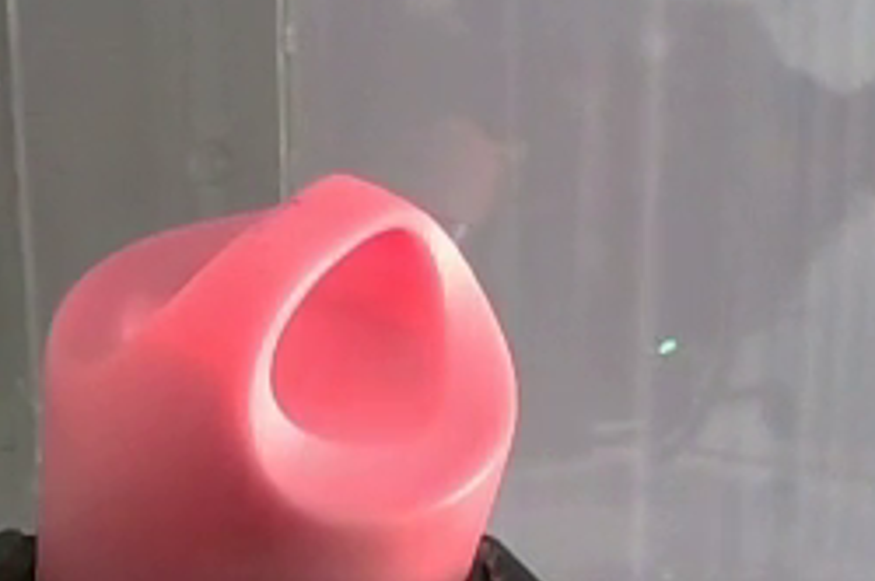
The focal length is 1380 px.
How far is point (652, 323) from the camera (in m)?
0.30
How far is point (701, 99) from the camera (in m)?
0.29
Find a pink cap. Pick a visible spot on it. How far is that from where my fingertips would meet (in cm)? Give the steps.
Where the fingertips would meet: pixel (247, 565), depth ≈ 14.9 cm
Pink cap: pixel (278, 428), depth ≈ 10.1 cm
Forward = object depth - fingertip depth = 10.1 - 14.9 = -4.8 cm
Right of the fingertips ≈ 0.4 cm
Down from the fingertips ≈ -1.5 cm
Straight-line distance = √(forward² + right² + down²) = √((-4.8)² + 0.4² + (-1.5)²) = 5.0 cm
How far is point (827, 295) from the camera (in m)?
0.30
